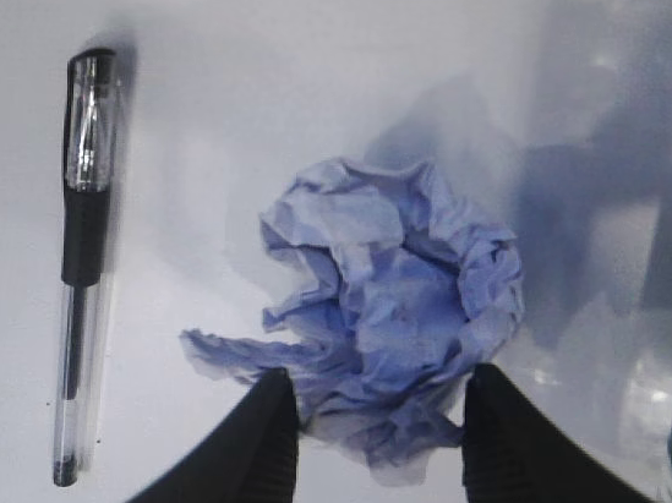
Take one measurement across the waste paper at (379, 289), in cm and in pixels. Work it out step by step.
Physical span ≈ 6.0 cm
Endpoints: (300, 420), (445, 183)
Apparent span = √((445 - 300)² + (420 - 183)²) = 278 px
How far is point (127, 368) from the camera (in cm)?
19.5
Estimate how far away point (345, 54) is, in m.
0.14
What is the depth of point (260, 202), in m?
0.16
